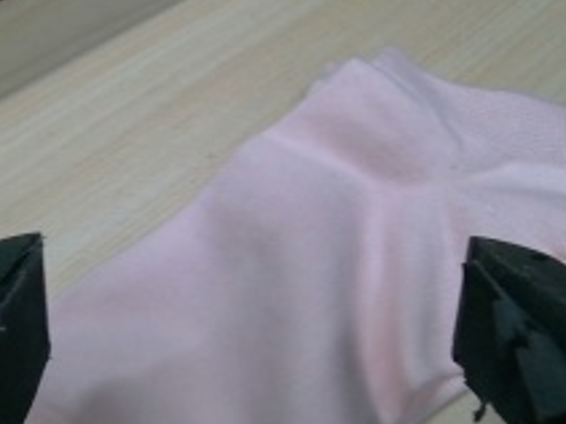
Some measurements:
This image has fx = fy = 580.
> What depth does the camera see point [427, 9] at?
about 21.5 centimeters
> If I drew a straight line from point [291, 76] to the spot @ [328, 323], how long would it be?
about 8.4 centimeters
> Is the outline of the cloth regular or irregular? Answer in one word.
Irregular
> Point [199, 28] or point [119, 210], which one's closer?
point [119, 210]
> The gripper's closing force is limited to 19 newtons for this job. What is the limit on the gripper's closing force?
19 newtons
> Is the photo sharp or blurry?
Somewhat blurry
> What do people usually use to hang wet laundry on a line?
Clothes pegs
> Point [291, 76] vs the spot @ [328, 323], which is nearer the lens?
the spot @ [328, 323]
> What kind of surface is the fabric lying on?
A light wood-grain surface
